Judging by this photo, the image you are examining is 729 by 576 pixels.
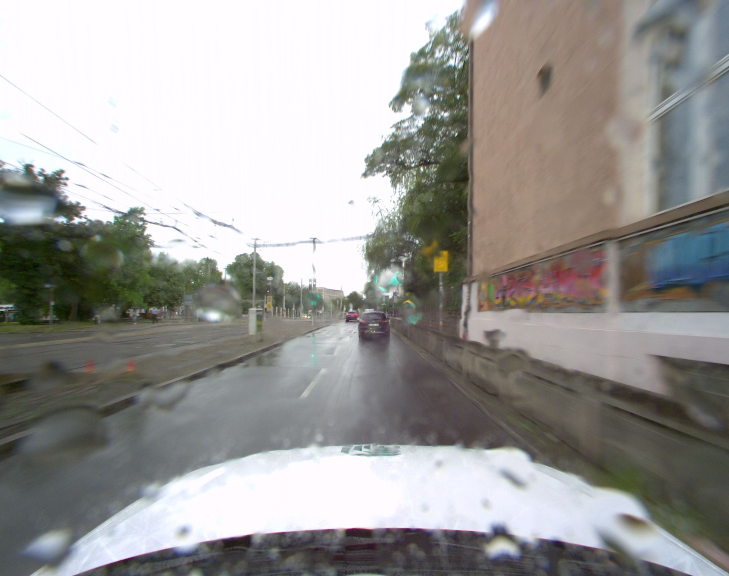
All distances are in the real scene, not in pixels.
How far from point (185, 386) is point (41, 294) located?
106 ft

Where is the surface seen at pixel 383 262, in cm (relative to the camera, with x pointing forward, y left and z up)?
(3014, -161, 203)

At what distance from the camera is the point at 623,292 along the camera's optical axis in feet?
19.4

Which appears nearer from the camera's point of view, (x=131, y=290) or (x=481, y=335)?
(x=481, y=335)

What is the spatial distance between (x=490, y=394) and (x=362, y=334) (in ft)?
43.1

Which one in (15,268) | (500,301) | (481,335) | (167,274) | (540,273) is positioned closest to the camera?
(540,273)

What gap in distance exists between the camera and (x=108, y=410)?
18.2ft

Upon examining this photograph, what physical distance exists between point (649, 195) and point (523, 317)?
4.16m

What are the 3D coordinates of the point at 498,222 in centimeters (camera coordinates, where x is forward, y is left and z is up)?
(1178, -434, 207)

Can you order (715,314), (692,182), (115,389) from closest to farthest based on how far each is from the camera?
1. (715,314)
2. (692,182)
3. (115,389)

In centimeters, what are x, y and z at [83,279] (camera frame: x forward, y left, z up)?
(3294, 2537, 65)

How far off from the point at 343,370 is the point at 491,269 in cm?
635

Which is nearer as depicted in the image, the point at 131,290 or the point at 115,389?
the point at 115,389

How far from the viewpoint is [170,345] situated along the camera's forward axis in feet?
48.8

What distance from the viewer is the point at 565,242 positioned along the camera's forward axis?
25.4ft

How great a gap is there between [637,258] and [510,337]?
4836mm

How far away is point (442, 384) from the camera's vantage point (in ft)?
24.1

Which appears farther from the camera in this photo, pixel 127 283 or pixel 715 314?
pixel 127 283

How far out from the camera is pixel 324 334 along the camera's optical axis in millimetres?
24270

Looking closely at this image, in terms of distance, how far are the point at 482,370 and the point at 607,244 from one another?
2968mm

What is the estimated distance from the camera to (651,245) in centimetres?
535

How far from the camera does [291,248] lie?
27090 mm

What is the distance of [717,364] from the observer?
175 inches
